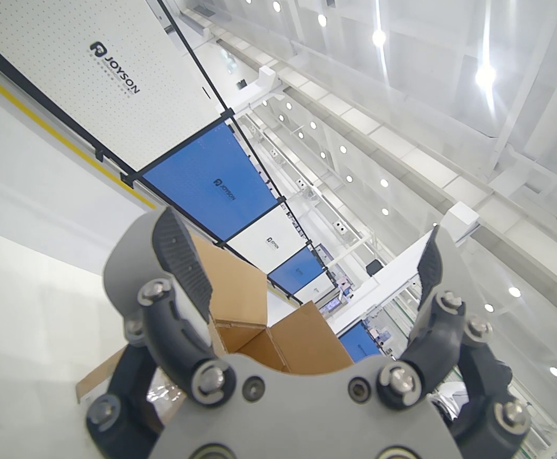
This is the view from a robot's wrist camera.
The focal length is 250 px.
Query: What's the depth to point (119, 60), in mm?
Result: The camera is 1761 millimetres from point (119, 60).
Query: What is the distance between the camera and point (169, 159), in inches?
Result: It's roughly 95.8 inches from the lens.
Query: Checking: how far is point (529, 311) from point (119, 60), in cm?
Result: About 1066.5 centimetres apart.
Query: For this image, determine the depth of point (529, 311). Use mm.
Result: It's roughly 6630 millimetres from the lens.
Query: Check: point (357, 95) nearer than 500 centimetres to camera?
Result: no
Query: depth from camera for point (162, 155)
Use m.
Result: Around 2.387 metres.
